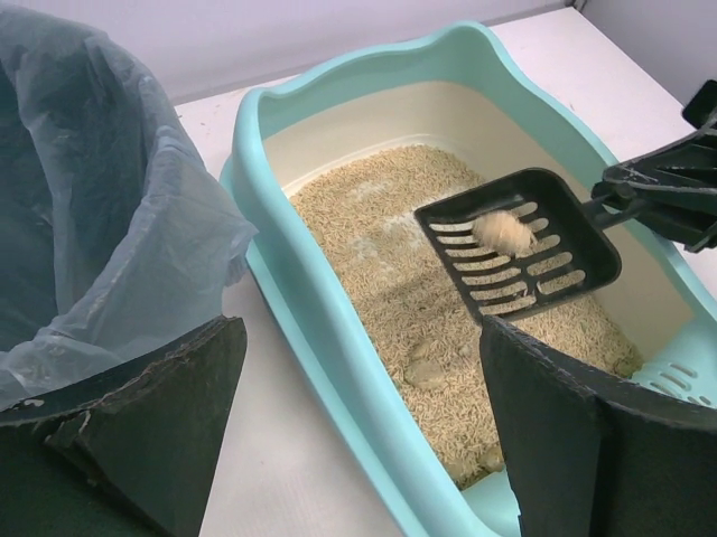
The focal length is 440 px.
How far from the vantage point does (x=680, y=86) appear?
0.668m

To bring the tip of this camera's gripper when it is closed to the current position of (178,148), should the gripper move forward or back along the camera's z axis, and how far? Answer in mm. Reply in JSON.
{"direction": "forward", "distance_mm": 52}

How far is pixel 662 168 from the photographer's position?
30.4cm

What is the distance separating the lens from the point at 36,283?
329 millimetres

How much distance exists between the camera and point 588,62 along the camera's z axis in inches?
26.83

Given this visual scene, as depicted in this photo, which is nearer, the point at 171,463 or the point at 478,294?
the point at 171,463

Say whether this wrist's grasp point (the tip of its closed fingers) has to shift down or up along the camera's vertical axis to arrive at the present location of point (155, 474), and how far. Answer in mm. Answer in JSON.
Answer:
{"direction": "down", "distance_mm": 23}

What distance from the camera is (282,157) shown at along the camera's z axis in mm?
471

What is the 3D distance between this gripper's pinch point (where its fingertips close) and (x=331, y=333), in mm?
158

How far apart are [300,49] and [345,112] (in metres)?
0.222

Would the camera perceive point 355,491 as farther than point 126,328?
Yes

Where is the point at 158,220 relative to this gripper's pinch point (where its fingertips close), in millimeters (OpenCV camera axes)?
(-82, -39, 30)

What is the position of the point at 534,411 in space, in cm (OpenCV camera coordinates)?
(4.1, 3.2, 10.2)

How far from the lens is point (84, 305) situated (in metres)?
0.156

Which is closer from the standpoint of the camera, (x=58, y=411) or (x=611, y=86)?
(x=58, y=411)

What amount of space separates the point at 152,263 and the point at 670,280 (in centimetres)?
39.6

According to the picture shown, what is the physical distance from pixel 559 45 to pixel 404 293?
532mm

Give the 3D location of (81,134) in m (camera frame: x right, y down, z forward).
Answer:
(-0.169, -0.084, 0.264)

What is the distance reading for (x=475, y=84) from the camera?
0.467 m

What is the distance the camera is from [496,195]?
0.313 meters

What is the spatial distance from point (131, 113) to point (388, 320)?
289 millimetres

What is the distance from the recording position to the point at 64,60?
230mm

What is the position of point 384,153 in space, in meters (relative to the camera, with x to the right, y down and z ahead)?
(0.032, -0.149, 0.548)

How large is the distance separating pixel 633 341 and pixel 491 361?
0.393 meters

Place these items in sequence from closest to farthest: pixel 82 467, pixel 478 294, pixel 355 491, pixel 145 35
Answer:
pixel 82 467 → pixel 478 294 → pixel 355 491 → pixel 145 35

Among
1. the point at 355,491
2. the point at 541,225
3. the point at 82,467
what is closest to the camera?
the point at 82,467

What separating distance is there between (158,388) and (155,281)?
0.102 metres
